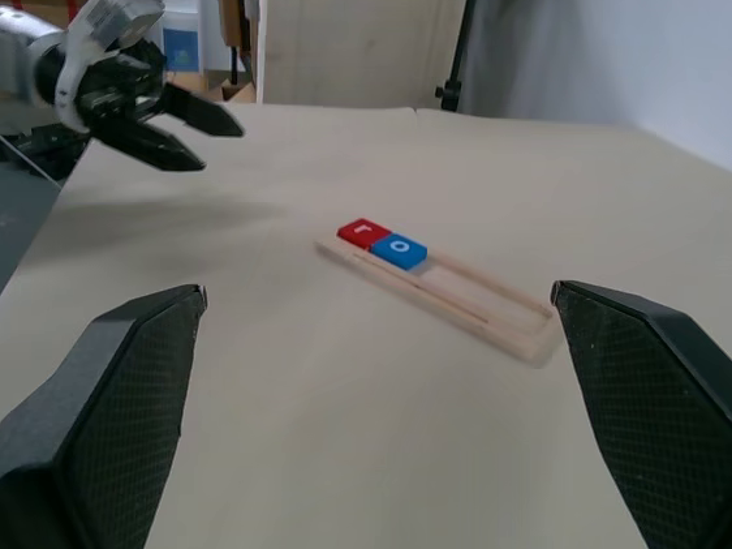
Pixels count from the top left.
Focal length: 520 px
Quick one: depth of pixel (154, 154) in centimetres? about 35.8 cm
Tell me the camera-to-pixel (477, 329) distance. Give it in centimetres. about 30.5 cm
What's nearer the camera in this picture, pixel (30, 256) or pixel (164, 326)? pixel (164, 326)
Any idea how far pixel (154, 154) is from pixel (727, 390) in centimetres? about 36.6 cm
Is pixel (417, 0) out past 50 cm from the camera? yes
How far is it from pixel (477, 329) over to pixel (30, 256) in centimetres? about 29.2 cm
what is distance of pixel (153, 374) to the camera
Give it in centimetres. about 7.6 cm
